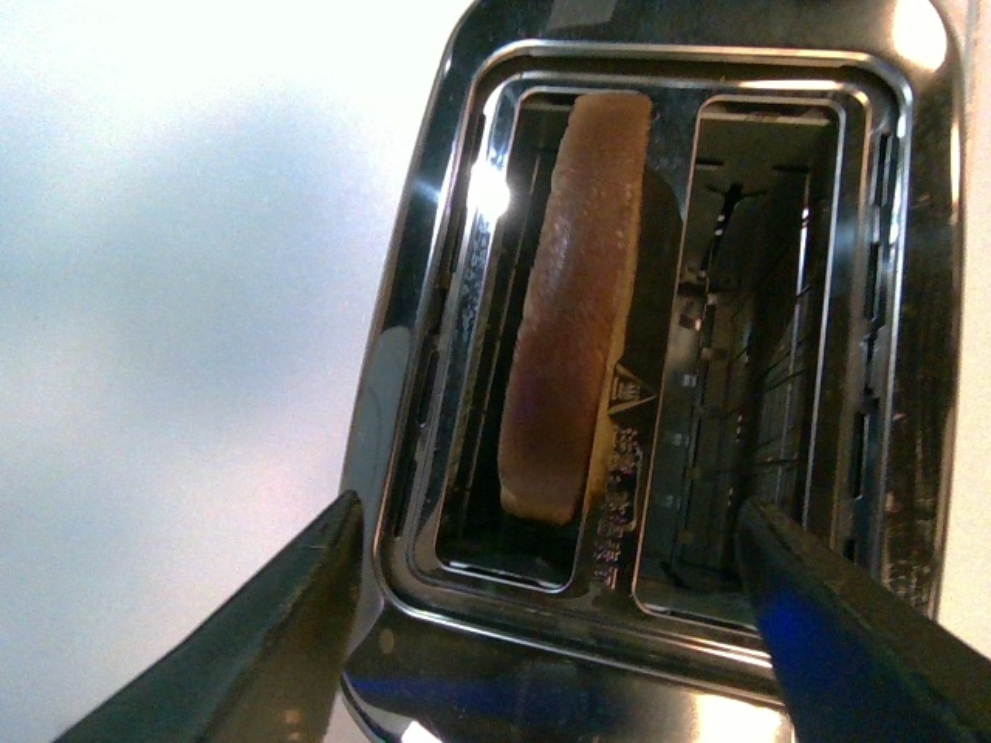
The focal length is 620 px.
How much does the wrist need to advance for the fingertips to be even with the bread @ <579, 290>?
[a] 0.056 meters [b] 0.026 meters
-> [a] 0.056 meters
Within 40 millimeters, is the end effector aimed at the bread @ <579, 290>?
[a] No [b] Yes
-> [b] Yes
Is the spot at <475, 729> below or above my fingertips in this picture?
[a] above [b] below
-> [b] below
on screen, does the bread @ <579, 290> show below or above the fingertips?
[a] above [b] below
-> [a] above
